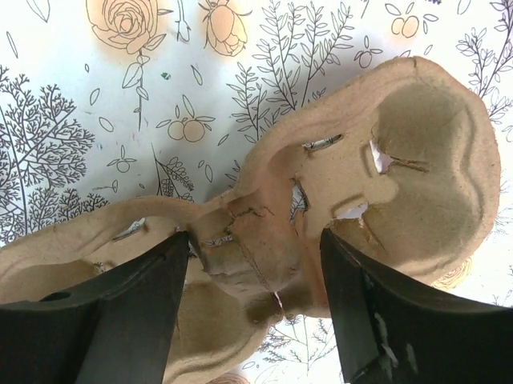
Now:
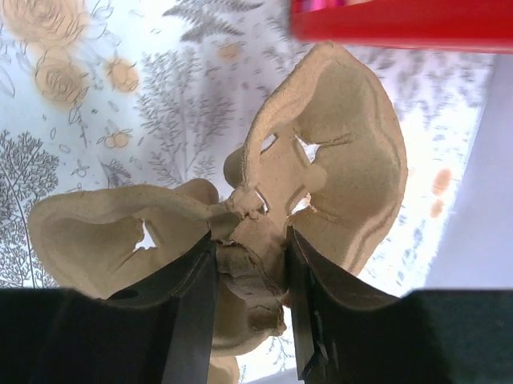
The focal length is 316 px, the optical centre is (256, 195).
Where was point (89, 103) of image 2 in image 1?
[160, 61]
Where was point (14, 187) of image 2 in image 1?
[20, 165]
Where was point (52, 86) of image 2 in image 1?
[110, 20]
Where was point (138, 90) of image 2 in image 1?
[242, 58]
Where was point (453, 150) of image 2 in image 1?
out of view
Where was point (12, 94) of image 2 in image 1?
[44, 17]
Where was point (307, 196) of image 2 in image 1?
moved
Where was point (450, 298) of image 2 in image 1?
on the gripper
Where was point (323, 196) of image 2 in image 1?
moved
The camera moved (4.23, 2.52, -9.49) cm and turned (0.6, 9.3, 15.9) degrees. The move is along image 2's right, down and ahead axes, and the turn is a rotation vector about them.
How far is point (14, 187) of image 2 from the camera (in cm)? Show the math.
Match in image 1: (20, 165)
Lens distortion: small
With the camera's turn undone = (20, 165) rotated by (-0.6, -9.3, -15.9) degrees = (-70, 248)
Parallax in x = -70 - 14 = -84 px
Pixels from centre = -70 - 256 = -326 px
Depth = (focal length · move right - pixels from centre · move ahead) / parallax = (316 · 4.23 - (-326) · (-9.49)) / (-84) = (1336.68 - 3093.74) / (-84) = -1757.06 / (-84) = 20.9 cm
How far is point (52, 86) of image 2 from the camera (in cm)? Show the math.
Match in image 1: (110, 20)
Lens distortion: small
With the camera's turn undone = (110, 20) rotated by (-0.6, -9.3, -15.9) degrees = (-5, 64)
Parallax in x = -5 - 52 = -57 px
Pixels from centre = -5 - 256 = -261 px
Depth = (focal length · move right - pixels from centre · move ahead) / parallax = (316 · 4.23 - (-261) · (-9.49)) / (-57) = (1336.68 - 2476.89) / (-57) = -1140.21 / (-57) = 20.0 cm
